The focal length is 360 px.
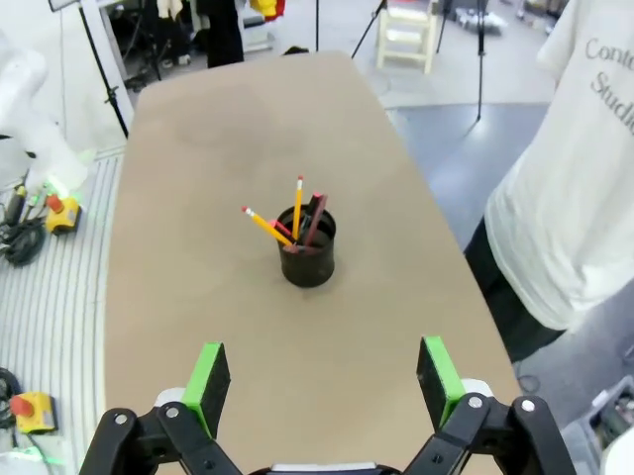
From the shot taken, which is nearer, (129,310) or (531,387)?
(129,310)

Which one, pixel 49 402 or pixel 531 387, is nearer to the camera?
pixel 49 402

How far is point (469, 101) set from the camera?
2.388 m

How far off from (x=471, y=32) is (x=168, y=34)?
305.5cm

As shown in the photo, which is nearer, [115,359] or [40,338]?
[115,359]

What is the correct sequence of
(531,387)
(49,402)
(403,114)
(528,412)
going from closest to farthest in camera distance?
1. (528,412)
2. (49,402)
3. (531,387)
4. (403,114)

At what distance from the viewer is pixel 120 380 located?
45.9cm

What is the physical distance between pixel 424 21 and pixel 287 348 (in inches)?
109.85

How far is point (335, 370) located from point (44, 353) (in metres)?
0.641

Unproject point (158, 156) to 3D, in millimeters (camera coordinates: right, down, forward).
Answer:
(-340, -194, 713)

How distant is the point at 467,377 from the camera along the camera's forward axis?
45.4 centimetres

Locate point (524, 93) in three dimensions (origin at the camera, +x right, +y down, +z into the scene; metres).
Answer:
(1.747, -1.288, 2.486)

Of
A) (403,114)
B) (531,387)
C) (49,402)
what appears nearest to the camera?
(49,402)

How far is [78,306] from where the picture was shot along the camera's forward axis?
0.667m

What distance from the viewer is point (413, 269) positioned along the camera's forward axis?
0.551 meters

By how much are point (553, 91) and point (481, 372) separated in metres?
3.257

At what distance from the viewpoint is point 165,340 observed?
49.5 centimetres

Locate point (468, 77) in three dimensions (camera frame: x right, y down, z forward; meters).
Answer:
(1.255, -1.402, 2.580)

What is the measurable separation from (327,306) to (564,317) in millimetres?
471

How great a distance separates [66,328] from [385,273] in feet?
2.201

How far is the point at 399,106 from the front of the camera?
2327 mm

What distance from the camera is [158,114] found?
0.800m

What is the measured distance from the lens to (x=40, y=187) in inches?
30.20
